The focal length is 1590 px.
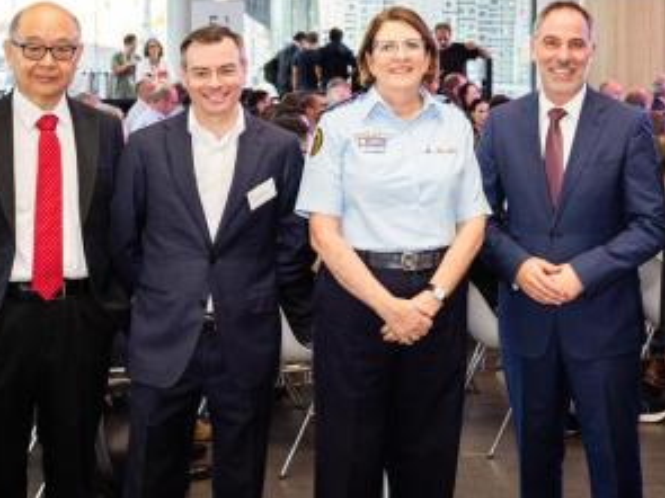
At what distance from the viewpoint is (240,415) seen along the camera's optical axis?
4.09 m

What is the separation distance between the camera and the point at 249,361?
406 centimetres

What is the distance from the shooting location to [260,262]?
408 cm

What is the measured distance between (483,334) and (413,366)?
80.5 inches

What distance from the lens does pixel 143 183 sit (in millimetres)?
4096

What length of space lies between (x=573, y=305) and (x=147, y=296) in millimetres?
1093

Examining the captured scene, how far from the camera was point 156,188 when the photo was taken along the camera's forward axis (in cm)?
407

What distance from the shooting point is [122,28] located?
91.0 ft

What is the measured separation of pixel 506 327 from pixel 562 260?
28 centimetres

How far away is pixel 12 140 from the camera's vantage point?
159 inches

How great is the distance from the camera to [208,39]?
13.6ft

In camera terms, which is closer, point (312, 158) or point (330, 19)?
point (312, 158)

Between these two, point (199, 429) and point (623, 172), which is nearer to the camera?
point (623, 172)

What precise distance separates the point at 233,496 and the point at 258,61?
24.2 m

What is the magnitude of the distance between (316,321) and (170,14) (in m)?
20.9

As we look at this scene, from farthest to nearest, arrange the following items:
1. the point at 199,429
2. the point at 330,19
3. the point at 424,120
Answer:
the point at 330,19, the point at 199,429, the point at 424,120

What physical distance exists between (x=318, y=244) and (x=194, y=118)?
482 mm

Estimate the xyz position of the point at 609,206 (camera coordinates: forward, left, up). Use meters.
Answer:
(4.15, -0.73, 0.11)

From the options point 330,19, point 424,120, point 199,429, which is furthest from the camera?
point 330,19

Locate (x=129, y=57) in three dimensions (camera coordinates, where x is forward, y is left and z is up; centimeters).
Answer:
(2158, 267, 255)

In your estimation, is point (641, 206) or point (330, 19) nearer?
point (641, 206)

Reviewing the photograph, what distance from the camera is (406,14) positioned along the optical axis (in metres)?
4.04

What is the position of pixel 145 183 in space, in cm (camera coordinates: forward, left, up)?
(409, 47, 17)
